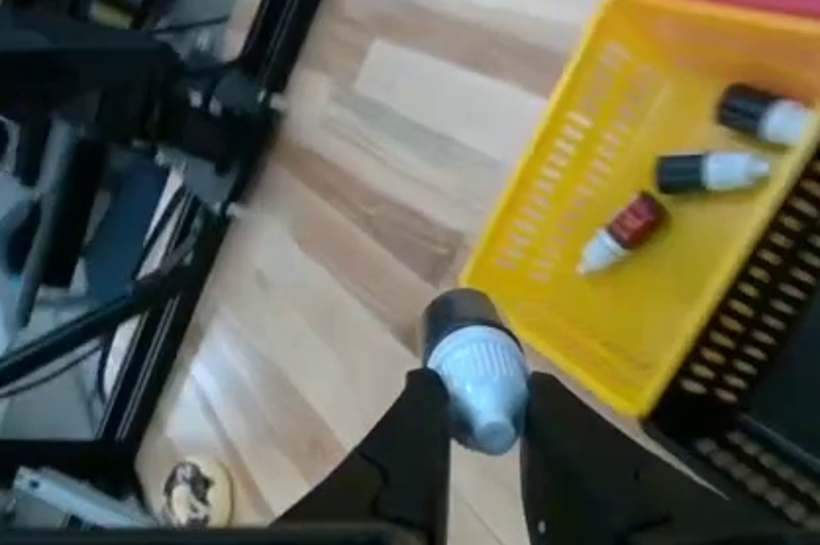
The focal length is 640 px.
i wonder if the yellow basket is wider than 0.23m

No.

